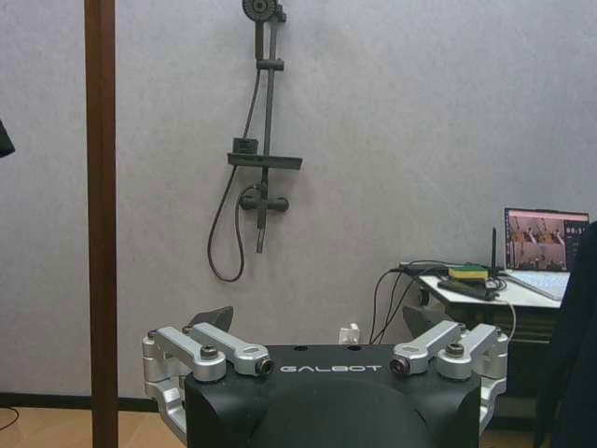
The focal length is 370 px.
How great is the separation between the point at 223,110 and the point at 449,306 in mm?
1093

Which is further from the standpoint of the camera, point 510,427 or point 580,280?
point 510,427

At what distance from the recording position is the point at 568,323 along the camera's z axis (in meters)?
0.83

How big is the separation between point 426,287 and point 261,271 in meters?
0.67

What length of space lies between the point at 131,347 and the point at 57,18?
1358mm

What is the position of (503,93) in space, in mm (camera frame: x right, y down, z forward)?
(824, -550, 1481)

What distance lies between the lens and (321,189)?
1.52 meters

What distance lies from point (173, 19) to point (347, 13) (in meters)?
0.68

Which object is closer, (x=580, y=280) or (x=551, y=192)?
(x=580, y=280)

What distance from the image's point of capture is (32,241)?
1519 mm

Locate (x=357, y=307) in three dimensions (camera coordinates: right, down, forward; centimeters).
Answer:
(24.7, 33.6, 158.1)

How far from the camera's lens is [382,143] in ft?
4.91

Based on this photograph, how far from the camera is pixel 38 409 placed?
1589mm

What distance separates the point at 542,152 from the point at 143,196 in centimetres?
165.8

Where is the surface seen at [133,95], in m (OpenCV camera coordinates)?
(-0.661, -0.532, 1.455)

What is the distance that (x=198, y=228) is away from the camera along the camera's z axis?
5.004 feet

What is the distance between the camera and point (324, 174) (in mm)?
1509

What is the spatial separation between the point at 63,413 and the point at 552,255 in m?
2.08

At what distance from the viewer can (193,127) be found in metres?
1.48

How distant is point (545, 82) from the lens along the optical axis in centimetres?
147.9

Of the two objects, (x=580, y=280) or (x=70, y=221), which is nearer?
(x=580, y=280)
